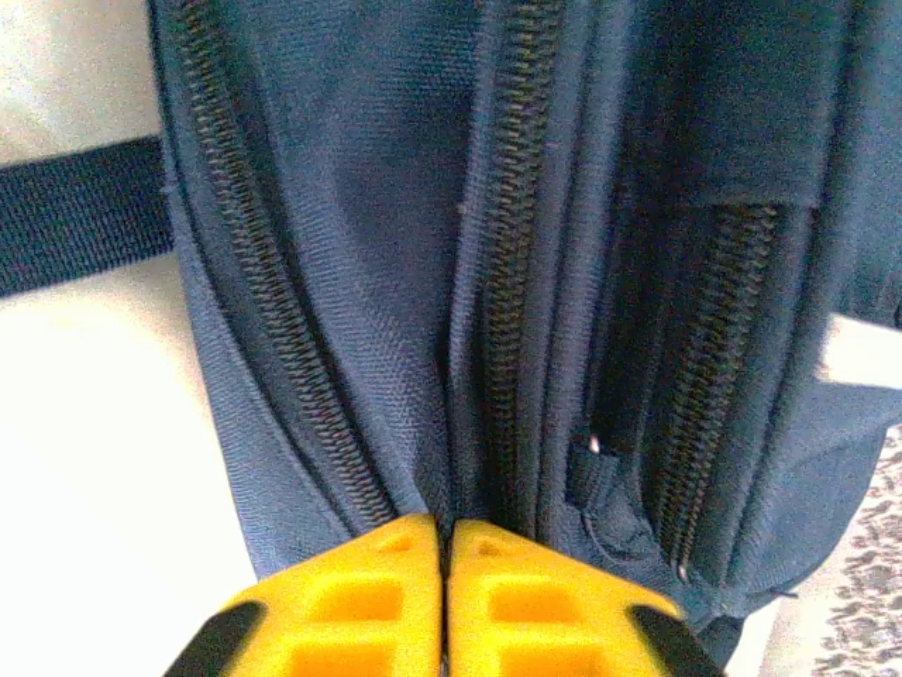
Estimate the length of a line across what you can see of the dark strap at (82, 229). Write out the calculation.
Physical size ≈ 2.4 cm
Edges: (67, 157), (91, 273)
Size in the image = √((91 - 67)² + (273 - 157)²) = 118 px
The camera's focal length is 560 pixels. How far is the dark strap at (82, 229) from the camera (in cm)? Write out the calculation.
Distance from the camera = focal length · physical size / size in the image = 560 · 2.4 / 118 = 11.4 cm
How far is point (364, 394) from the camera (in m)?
0.102
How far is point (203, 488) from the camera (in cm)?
15.4
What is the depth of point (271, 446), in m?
0.114
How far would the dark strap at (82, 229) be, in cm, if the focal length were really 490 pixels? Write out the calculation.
Distance from the camera = focal length · physical size / size in the image = 490 · 2.4 / 118 = 10.0 cm
